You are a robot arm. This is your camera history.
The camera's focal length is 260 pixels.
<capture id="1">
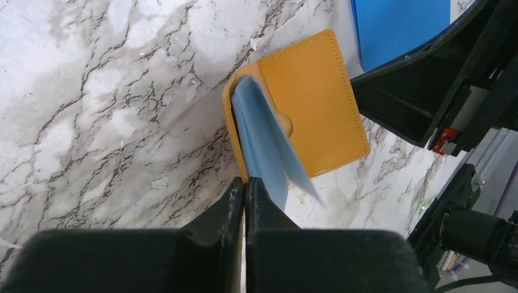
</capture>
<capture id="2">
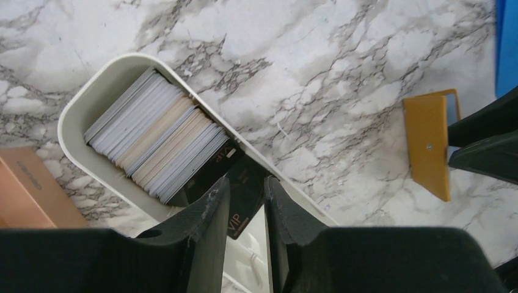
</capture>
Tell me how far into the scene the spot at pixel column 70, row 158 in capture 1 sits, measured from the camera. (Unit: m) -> 0.151 m
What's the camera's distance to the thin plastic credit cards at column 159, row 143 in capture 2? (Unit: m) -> 0.232 m
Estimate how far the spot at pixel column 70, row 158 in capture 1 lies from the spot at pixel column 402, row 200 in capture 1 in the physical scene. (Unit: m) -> 0.341 m
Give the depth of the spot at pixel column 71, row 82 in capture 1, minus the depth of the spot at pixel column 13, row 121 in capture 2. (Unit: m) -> -0.111 m
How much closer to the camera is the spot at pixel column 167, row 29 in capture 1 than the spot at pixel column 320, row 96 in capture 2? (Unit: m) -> 0.139 m
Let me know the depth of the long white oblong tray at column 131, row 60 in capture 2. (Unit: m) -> 0.203 m
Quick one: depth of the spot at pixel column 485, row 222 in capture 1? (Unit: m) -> 0.328 m
